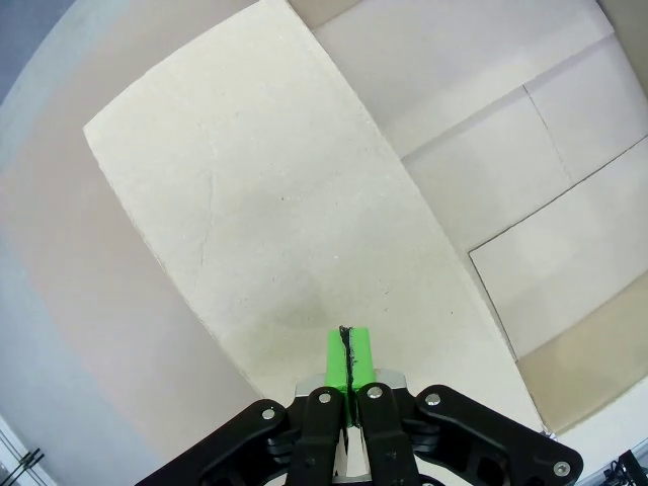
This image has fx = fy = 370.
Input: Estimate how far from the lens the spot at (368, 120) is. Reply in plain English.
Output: The spot at (368, 120) has a depth from the camera of 18.0cm.
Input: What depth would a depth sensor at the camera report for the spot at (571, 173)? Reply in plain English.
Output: The spot at (571, 173) is at a depth of 25.5cm.
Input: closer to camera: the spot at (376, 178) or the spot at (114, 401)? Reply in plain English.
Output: For the spot at (376, 178) versus the spot at (114, 401), closer to the camera is the spot at (376, 178).
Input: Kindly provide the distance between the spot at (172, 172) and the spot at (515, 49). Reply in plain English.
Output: The Euclidean distance from the spot at (172, 172) to the spot at (515, 49) measures 26.9cm.
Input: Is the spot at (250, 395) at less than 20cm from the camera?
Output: No
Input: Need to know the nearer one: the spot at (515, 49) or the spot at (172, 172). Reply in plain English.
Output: For the spot at (515, 49) versus the spot at (172, 172), closer to the camera is the spot at (172, 172).
